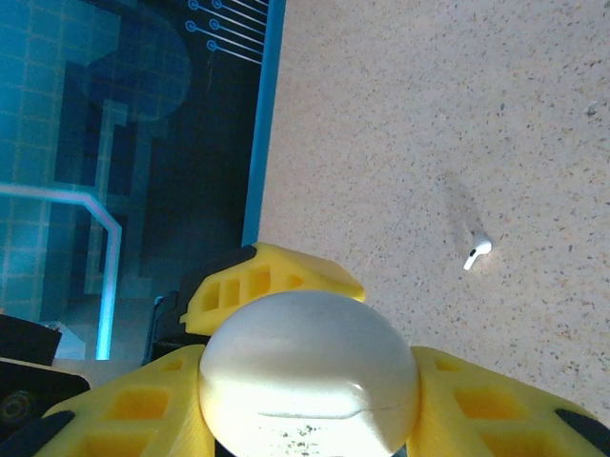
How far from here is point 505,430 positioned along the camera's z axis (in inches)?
2.24

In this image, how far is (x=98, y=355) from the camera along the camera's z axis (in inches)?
22.85

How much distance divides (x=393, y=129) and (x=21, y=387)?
376 millimetres

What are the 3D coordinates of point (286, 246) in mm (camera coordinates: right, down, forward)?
(-30, 20, 555)

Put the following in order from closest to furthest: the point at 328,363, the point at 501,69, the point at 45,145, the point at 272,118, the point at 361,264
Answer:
the point at 328,363 → the point at 501,69 → the point at 361,264 → the point at 45,145 → the point at 272,118

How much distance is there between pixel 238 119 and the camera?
2.249ft

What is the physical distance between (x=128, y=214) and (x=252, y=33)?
399 mm

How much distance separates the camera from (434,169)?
0.352 metres

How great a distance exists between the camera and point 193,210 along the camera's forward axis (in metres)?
0.652

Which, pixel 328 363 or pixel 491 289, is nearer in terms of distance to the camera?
pixel 328 363

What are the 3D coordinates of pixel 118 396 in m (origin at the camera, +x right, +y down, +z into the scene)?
(-0.034, 0.030, 0.068)

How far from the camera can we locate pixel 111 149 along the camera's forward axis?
573 millimetres

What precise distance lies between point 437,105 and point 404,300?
19.1 centimetres

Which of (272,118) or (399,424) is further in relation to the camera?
(272,118)

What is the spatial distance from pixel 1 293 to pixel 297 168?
0.446m

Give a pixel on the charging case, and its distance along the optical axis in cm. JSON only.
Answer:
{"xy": [311, 357], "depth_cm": 6.7}

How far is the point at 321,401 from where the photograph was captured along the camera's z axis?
68mm

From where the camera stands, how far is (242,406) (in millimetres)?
70
